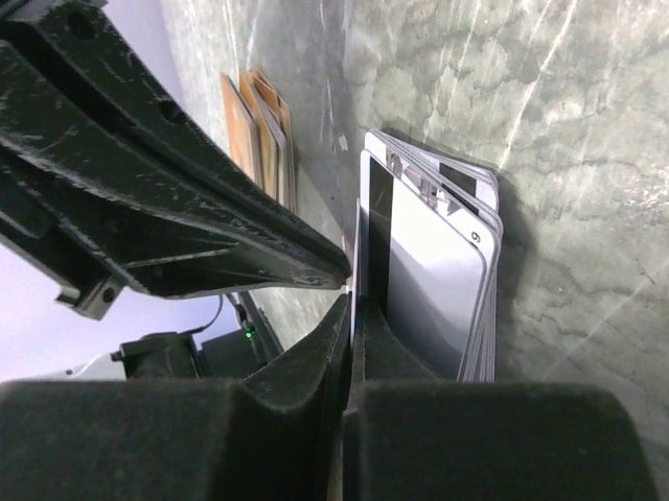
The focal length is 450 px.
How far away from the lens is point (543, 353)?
3.59 inches

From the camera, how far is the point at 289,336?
0.386 meters

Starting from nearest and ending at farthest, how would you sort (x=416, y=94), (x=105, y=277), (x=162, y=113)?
(x=416, y=94), (x=162, y=113), (x=105, y=277)

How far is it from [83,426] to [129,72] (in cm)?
14.0

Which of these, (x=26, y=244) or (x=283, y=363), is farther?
(x=26, y=244)

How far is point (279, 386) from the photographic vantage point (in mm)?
75

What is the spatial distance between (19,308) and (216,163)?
0.678m

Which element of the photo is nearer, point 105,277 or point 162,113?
point 162,113

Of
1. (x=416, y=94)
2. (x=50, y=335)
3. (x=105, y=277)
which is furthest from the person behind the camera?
(x=50, y=335)

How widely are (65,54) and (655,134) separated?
147 millimetres

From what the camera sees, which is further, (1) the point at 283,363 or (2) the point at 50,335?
(2) the point at 50,335

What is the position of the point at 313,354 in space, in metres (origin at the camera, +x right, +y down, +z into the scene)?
(-0.004, 0.021, 0.093)

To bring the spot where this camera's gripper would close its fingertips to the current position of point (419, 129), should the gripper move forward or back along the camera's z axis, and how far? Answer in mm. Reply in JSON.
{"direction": "back", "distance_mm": 39}

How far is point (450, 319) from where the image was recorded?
0.105 m

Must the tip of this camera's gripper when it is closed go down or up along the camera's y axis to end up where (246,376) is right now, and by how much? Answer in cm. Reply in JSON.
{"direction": "down", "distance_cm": 11.3}

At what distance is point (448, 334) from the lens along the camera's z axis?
4.22 inches

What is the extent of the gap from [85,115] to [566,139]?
130 mm

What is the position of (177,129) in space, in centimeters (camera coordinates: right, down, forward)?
(-5.1, -4.0, 15.3)

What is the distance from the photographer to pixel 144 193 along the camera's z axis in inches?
5.66

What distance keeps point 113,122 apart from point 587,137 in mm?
135

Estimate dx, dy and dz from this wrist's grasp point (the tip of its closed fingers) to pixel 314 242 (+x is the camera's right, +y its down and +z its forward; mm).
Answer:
(-15, -21, 13)

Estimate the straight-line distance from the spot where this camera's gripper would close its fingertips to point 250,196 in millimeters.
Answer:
52

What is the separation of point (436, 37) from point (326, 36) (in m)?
0.060

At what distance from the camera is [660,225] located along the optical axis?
60 mm

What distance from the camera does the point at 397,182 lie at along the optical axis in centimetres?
11.1

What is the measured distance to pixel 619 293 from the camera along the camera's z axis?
0.069 metres

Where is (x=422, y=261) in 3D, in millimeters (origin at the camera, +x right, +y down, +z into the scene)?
(22, 3, 109)
